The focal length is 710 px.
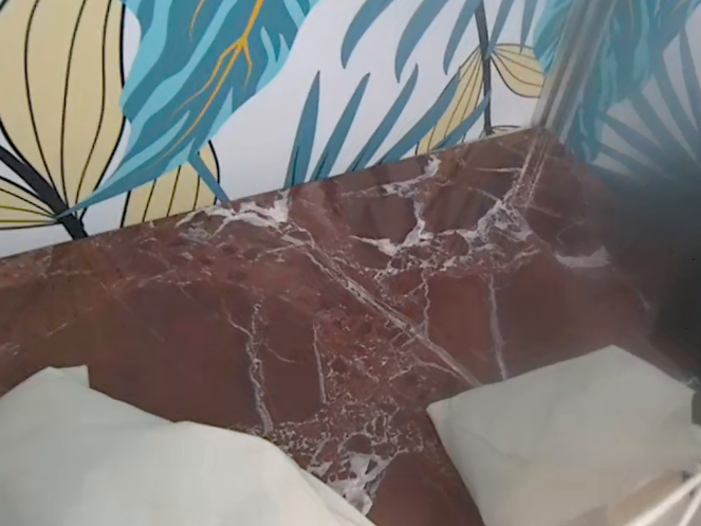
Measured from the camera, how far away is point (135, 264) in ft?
1.908

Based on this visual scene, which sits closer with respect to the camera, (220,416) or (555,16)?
(220,416)

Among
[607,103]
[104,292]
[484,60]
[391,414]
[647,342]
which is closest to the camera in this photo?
[391,414]

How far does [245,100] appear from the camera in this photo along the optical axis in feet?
2.019

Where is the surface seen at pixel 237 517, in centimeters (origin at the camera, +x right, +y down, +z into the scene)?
(-4.5, 10.7, 35.6)

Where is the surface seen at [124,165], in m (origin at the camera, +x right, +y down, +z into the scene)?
(-0.156, -0.069, 0.592)

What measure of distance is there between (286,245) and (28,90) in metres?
0.200

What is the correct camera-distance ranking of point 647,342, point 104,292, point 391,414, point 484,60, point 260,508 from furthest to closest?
point 484,60 > point 647,342 > point 104,292 > point 391,414 > point 260,508

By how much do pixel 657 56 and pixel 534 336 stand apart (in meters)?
0.370

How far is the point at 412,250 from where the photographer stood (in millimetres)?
642

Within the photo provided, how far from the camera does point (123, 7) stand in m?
0.516

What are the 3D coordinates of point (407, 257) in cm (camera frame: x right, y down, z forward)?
(5.4, -0.5, 63.4)

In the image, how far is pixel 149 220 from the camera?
25.03 inches

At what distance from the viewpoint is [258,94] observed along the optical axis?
0.618 m

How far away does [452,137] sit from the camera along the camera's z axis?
31.68 inches

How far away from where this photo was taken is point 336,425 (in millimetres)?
506

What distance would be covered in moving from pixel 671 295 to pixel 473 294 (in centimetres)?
17.6

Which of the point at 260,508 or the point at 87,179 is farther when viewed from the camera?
the point at 87,179

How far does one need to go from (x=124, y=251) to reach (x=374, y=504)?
0.855 feet

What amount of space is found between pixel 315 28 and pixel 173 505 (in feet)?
1.268

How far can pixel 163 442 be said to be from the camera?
0.359 meters

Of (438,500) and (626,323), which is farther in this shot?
(626,323)

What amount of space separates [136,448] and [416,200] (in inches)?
15.55
